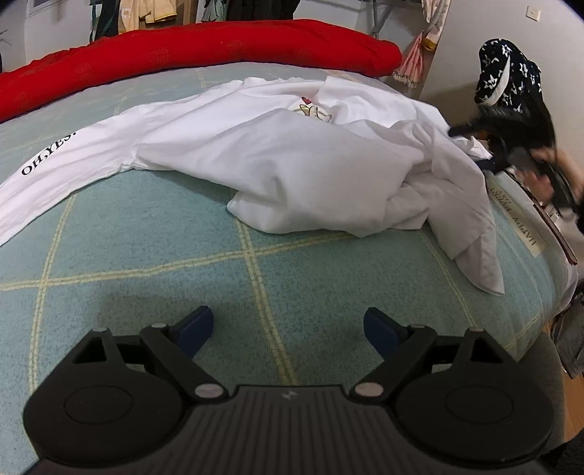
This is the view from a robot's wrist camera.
How far back from the lens is the spot at pixel (x=87, y=75), in mm? Reply in plain English.
About 414 mm from the camera.
I want to know how far the spot at pixel (x=207, y=26) is from the camera. Use mm. Reply in plain English.
About 557 mm.
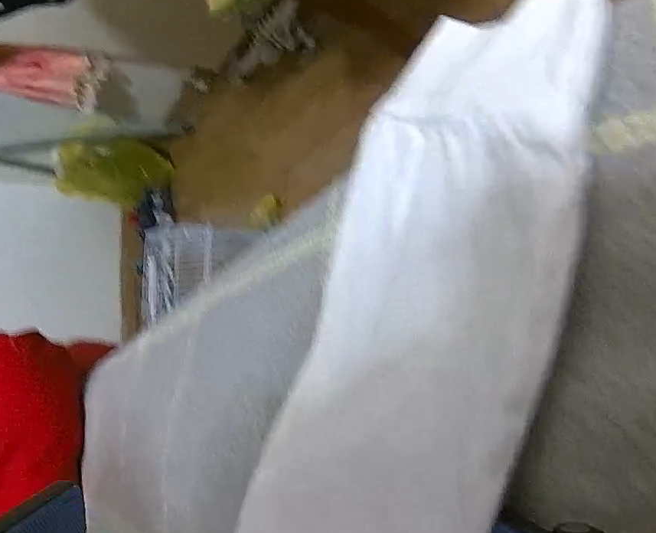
How far back from the lens is the spot at pixel (x=155, y=43), in mm? Reply in plain English.
About 1299 mm from the camera.
I want to know how far the spot at pixel (x=63, y=178) is from the camera. Use mm. Reply in plain English.
About 1813 mm.
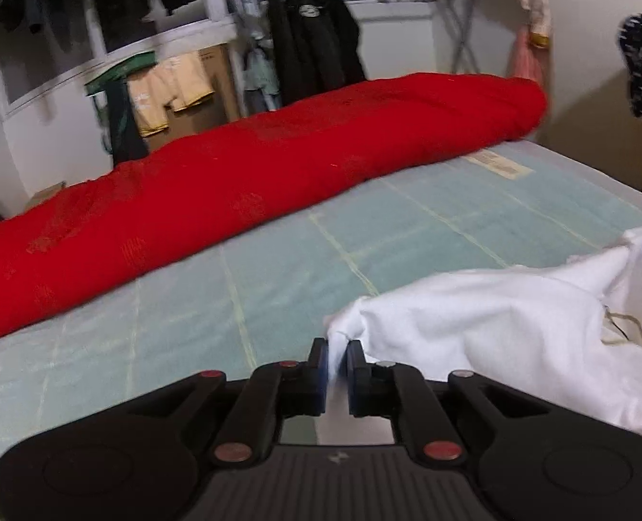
How far back from the lens is the spot at pixel (x=321, y=141), in mm? Reply in plain English.
About 629 mm from the camera.
I want to know how far the spot at pixel (x=65, y=318) is from the camera. Use mm. Reply in plain English.
About 497 mm.
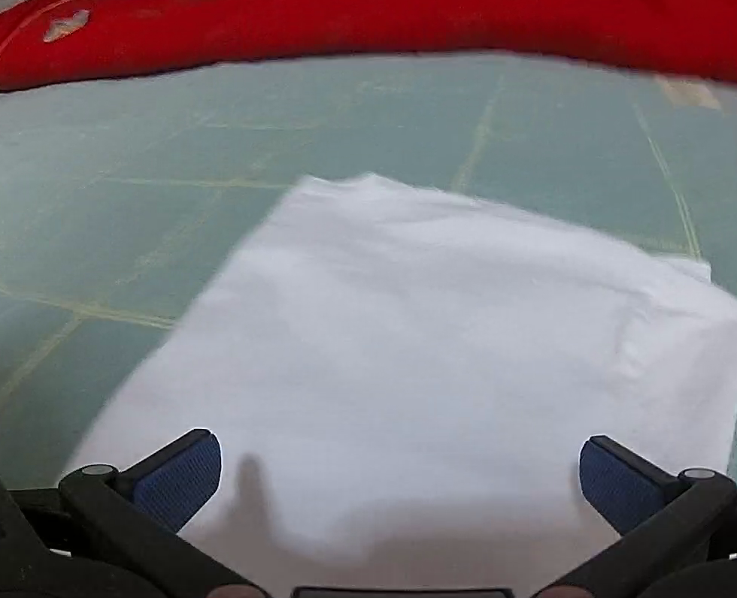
How far back from the lens is the spot at pixel (x=611, y=86), in mm? Reply in plain English.
About 591 mm from the camera.
I want to know how far the spot at pixel (x=708, y=490) is from the camera. Use mm. Reply in plain English.
About 79 mm.
